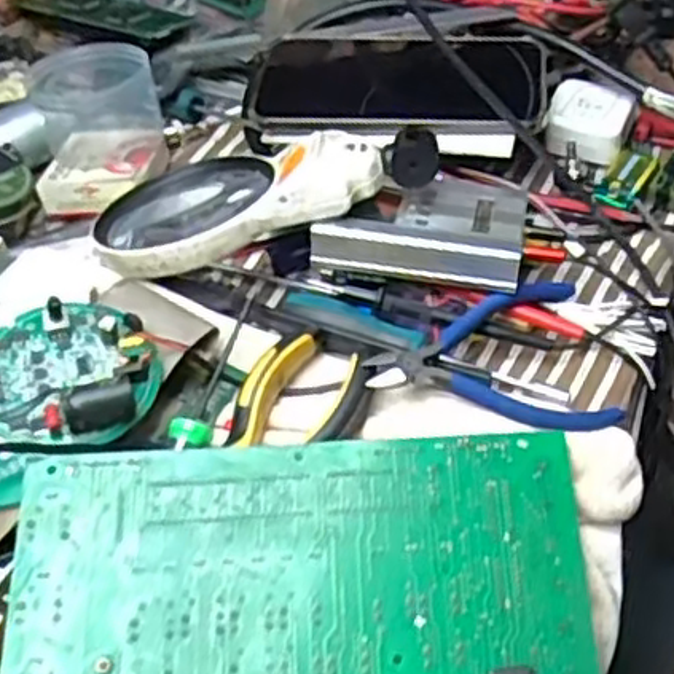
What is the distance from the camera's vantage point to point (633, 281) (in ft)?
1.630

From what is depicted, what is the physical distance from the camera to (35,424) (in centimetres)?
41.9

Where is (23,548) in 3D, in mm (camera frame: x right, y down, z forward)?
(-115, 79, 392)

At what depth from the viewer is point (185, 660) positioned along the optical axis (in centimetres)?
37.5

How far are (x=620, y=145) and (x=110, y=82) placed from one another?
0.296m

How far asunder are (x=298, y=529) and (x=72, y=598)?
0.085 metres

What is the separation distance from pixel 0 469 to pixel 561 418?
23.7 cm

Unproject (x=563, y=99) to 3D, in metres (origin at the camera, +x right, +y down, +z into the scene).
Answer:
(0.135, -0.142, 0.554)

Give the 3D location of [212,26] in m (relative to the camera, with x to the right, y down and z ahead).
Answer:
(-0.077, -0.199, 0.627)

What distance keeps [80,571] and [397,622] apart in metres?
0.121

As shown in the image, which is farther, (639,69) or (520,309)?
(639,69)

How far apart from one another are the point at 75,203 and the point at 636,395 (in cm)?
31.9

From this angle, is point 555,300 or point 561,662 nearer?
point 561,662

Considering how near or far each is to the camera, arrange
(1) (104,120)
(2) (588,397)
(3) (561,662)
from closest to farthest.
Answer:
1. (3) (561,662)
2. (2) (588,397)
3. (1) (104,120)

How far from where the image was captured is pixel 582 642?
1.229 ft

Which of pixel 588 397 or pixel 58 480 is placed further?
pixel 588 397

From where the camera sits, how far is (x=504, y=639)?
1.234ft

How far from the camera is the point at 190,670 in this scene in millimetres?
373

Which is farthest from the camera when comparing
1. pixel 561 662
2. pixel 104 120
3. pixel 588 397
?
pixel 104 120

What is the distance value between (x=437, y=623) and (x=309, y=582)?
0.052 meters

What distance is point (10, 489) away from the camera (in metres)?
0.408

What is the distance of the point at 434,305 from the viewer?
1.590ft

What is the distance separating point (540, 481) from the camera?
0.403 m
